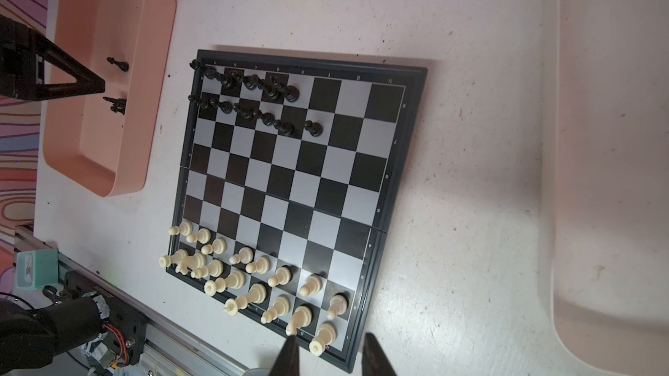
Operator: In the camera image, which side of the board seen at [296, 196] is the hand on: right or left?
A. right
B. left
Robot: A.
Operator: In camera terms, the target is the board seen at [296, 196]: what left/right, up/down and forward/back move should the black chessman seen at [314, 128] make to get there?
A. left by 0.02 m / up by 0.06 m / forward by 0.02 m
B. left by 0.02 m / down by 0.06 m / forward by 0.02 m
Robot: B.
